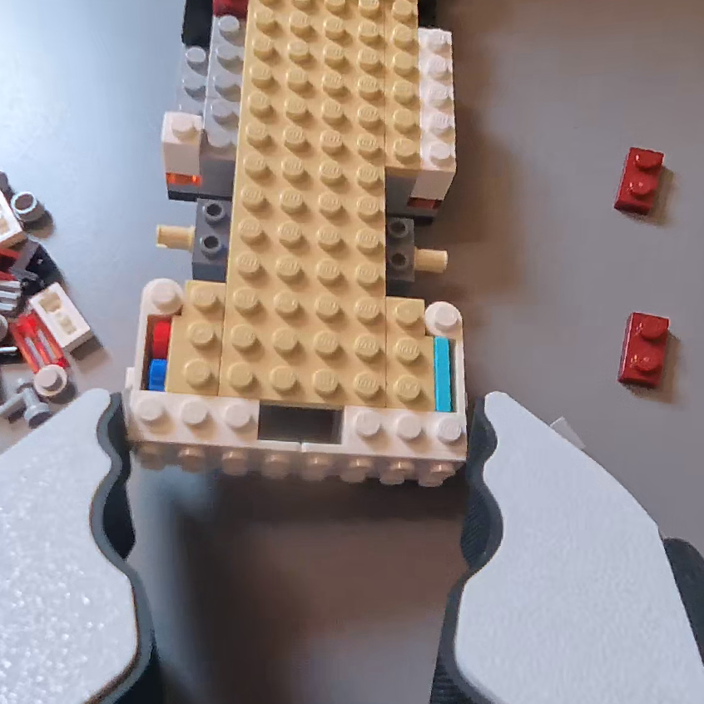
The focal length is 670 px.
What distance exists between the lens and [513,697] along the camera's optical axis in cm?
6.6

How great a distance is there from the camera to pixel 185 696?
0.13 m

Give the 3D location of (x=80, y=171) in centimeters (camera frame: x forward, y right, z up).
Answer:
(18.2, -7.4, 4.7)

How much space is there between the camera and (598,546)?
0.09 m

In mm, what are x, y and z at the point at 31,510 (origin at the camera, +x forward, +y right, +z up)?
(88, -45, -22)

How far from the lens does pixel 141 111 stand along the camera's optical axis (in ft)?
0.63

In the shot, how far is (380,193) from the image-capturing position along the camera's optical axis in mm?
152

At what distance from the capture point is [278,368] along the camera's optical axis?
129mm

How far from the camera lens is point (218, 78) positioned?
158 millimetres

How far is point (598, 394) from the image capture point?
155 millimetres

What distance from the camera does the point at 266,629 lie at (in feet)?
0.43
